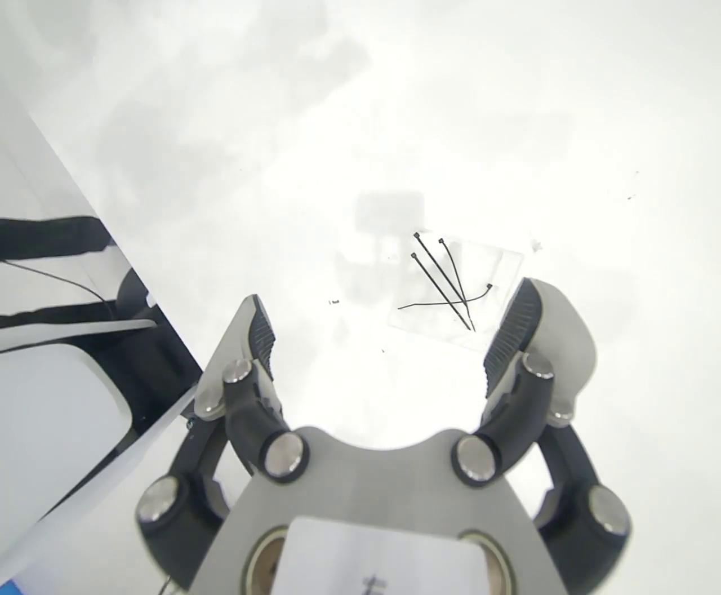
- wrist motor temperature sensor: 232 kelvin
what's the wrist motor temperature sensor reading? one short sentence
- the wrist motor temperature sensor reads 232 kelvin.
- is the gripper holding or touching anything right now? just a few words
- no, nothing
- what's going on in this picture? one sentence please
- a robot gripper is hovering over a bright white surface with a few thin black zip ties lying on a clear, see-through square, and there's some black and white equipment off to the left.
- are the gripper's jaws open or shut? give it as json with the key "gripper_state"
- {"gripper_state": "open"}
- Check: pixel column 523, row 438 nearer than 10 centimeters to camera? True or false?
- True.
